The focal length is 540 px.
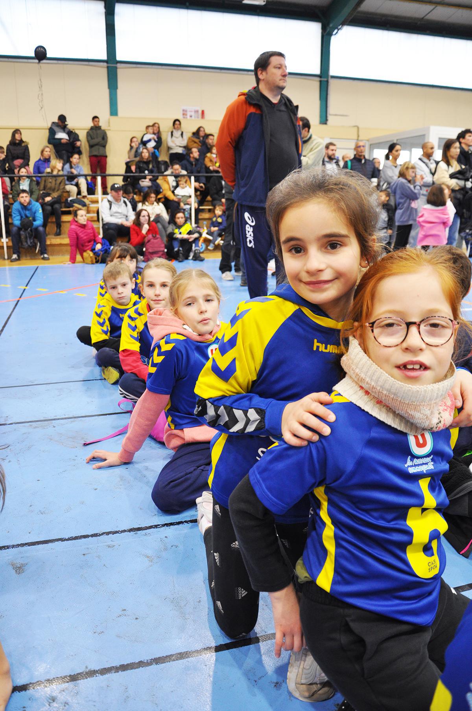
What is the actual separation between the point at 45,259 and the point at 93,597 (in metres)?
8.54

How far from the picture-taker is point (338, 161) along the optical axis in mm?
9562

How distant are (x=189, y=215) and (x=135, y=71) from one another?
5.30m

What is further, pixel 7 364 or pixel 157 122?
pixel 157 122

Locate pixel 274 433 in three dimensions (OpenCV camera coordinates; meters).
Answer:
(0.07, 0.15, 1.01)

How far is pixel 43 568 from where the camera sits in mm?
1517

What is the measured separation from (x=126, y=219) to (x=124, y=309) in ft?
20.1

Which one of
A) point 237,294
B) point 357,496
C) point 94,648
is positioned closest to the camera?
point 357,496

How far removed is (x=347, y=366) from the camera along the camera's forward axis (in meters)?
0.92

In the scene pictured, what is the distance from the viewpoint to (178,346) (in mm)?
1791

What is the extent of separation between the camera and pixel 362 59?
14.2 meters

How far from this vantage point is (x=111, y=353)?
123 inches

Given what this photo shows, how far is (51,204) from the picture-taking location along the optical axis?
9758 mm

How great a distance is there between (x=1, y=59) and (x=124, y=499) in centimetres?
1332

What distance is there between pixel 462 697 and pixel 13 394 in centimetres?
274

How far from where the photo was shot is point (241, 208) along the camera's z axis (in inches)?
134

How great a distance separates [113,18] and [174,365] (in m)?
13.1

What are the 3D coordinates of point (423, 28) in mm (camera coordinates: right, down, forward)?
(4947, -8609, 14102)

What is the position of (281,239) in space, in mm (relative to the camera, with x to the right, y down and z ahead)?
(92, -232, 1073)

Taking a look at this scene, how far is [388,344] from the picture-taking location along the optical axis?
87cm

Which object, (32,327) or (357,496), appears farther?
(32,327)

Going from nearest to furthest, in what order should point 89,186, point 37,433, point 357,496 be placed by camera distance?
point 357,496, point 37,433, point 89,186

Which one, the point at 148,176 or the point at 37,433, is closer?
the point at 37,433
